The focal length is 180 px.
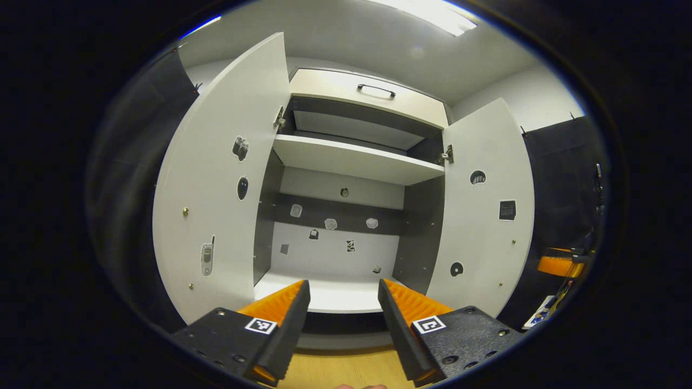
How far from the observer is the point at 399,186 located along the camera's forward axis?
2.321 ft

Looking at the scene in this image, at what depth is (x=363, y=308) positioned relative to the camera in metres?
0.384

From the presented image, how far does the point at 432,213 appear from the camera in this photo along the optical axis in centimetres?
49.7

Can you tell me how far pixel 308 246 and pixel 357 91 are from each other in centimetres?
64.2

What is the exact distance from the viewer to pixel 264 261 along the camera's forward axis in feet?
1.652

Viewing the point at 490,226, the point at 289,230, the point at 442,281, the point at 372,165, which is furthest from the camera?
the point at 289,230

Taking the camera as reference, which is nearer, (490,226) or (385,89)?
(490,226)

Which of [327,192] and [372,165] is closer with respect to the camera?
[372,165]

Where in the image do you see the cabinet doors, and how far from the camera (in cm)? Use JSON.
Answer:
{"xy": [215, 189], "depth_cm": 17.1}

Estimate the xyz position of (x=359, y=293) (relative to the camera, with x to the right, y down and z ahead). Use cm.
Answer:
(4.8, 36.1, 49.6)

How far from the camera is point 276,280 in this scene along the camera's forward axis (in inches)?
19.20

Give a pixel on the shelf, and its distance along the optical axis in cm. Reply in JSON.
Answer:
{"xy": [352, 160], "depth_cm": 48.5}

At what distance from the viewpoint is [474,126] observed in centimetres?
31.1

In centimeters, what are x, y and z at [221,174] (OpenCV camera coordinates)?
(-15.7, -3.3, 17.8)

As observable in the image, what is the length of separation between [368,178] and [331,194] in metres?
0.163

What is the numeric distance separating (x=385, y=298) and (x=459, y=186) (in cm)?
39.6

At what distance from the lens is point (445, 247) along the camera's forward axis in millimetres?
398

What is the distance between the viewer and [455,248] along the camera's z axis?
35.6 cm

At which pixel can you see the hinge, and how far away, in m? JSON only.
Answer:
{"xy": [448, 155], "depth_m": 0.423}

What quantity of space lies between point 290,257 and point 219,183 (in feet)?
1.788
